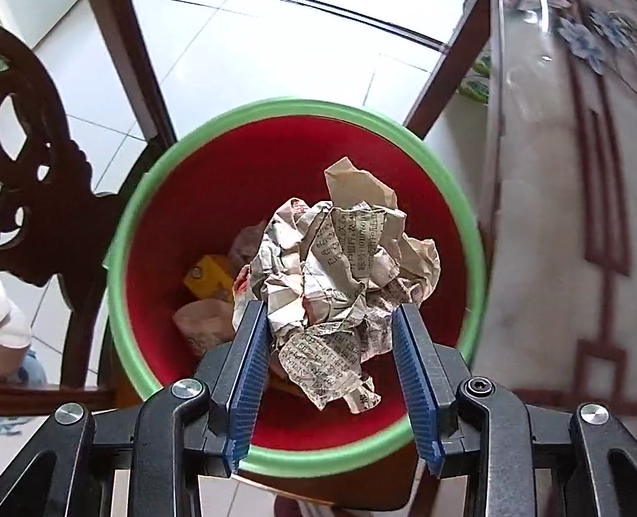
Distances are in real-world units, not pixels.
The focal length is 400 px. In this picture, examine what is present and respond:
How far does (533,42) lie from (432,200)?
15.9cm

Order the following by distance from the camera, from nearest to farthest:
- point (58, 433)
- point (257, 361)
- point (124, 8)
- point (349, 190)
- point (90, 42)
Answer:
point (58, 433), point (257, 361), point (349, 190), point (124, 8), point (90, 42)

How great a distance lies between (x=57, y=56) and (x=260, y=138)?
1.25m

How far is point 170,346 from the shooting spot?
11.00 inches

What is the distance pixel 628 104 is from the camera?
0.24 m

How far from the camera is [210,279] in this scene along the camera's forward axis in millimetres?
358

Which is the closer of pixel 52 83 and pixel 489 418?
pixel 489 418

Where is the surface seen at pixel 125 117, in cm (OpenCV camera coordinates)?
(-54.7, -37.9, 98.5)

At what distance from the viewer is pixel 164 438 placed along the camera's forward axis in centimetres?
6.6

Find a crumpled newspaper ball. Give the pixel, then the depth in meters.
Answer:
[336, 271], 0.123 meters

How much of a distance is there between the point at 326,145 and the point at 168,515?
0.28 meters

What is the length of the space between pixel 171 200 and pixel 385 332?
207 millimetres

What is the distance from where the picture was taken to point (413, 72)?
1175 mm

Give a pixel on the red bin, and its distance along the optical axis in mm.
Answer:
(179,232), 311 mm

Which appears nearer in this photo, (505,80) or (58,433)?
(58,433)

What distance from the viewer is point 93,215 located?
350 millimetres

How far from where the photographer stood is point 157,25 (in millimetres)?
1099

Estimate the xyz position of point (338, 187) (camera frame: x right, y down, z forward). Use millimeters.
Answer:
(7, -24, 137)

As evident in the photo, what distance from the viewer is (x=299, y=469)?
0.19 meters
